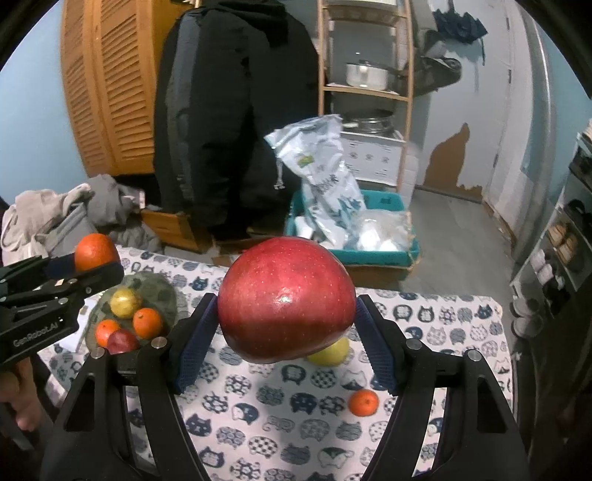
**Question:** Compute the depth of the red apple at pixel [285, 298] in camera coordinates.
**Answer:** About 9.1cm

**Question:** Check: the cat-print tablecloth at pixel [266, 418] nearer than 50cm to camera?
**Answer:** Yes

**Question:** How much more depth does the spot at pixel [198, 88] have than the spot at pixel [329, 323]?
**Answer:** About 37.9cm

**Question:** From where this photo was taken, how far away is the spot at pixel [306, 127]?
**Answer:** About 52.2cm

